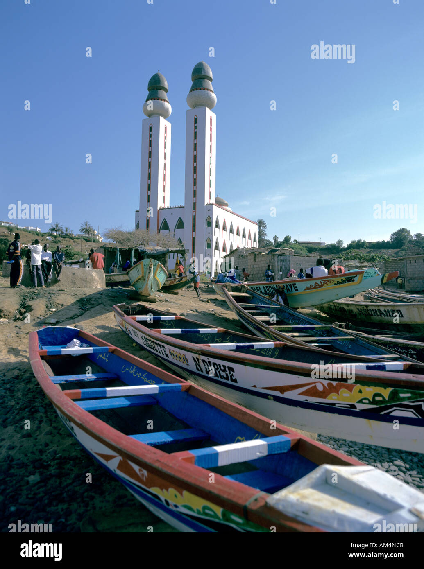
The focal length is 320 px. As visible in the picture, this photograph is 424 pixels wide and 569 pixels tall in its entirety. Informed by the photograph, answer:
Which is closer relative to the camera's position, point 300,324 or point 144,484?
point 144,484

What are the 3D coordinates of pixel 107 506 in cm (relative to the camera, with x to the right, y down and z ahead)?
(-82, 175, 249)

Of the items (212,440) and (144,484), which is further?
(212,440)

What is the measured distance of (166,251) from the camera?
15594mm

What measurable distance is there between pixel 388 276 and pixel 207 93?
133 feet

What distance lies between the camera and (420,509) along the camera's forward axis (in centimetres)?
131

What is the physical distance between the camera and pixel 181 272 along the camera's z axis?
1667 centimetres

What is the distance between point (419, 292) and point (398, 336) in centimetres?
1797

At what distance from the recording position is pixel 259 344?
15.6ft

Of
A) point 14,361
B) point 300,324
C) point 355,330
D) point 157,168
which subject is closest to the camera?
point 14,361

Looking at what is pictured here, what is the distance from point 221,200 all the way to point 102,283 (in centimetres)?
4184

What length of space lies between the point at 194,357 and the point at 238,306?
4.08 m

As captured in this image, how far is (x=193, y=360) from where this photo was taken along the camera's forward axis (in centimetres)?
450

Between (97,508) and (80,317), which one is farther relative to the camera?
(80,317)

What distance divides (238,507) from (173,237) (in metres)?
41.5

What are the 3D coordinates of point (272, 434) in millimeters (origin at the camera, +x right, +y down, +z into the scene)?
(414, 1033, 2178)

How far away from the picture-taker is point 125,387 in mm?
3193

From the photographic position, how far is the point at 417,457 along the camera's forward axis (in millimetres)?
3789

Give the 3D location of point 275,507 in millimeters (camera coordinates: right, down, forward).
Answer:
(267, 945, 1339)

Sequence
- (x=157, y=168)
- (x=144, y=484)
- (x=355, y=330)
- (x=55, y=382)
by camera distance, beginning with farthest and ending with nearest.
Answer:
1. (x=157, y=168)
2. (x=355, y=330)
3. (x=55, y=382)
4. (x=144, y=484)

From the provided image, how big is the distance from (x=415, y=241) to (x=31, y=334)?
67776 mm

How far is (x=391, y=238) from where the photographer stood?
62.6 meters

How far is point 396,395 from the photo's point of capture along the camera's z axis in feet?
9.00
